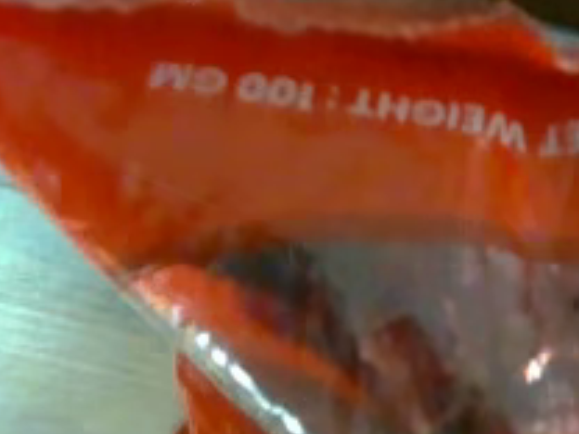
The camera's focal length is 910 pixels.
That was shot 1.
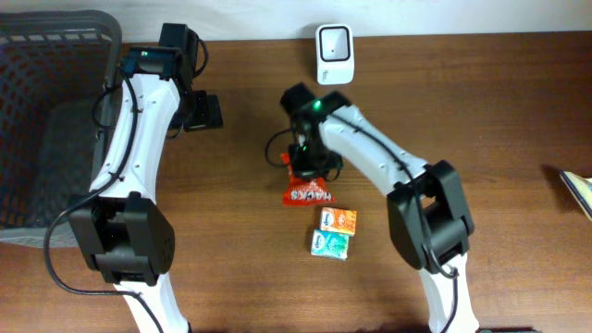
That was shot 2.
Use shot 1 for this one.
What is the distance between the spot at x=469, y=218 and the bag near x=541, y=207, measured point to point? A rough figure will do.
1 cm
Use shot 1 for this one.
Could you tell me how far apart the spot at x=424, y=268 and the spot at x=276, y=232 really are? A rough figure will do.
2 cm
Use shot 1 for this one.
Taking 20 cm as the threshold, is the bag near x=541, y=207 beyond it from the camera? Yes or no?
no
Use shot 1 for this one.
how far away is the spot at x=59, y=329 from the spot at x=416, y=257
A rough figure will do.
7 cm
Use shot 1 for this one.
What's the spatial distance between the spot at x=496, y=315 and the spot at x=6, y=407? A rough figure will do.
10 cm
